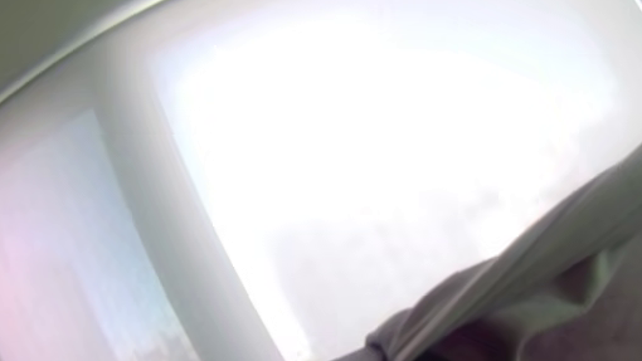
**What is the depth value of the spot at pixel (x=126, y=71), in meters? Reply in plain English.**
The camera is separated from the spot at pixel (x=126, y=71) by 0.829 meters.

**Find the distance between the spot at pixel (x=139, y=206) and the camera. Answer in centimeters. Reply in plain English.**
From the lens, the spot at pixel (x=139, y=206) is about 77.1 centimeters away.

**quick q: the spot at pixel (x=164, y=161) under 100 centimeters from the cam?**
yes

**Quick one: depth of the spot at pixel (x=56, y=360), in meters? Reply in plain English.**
From where the picture was taken, the spot at pixel (x=56, y=360) is about 0.708 meters away.

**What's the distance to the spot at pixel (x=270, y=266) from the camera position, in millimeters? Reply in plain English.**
The spot at pixel (x=270, y=266) lies at roughly 748 millimeters from the camera.

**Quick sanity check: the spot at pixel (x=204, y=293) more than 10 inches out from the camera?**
yes

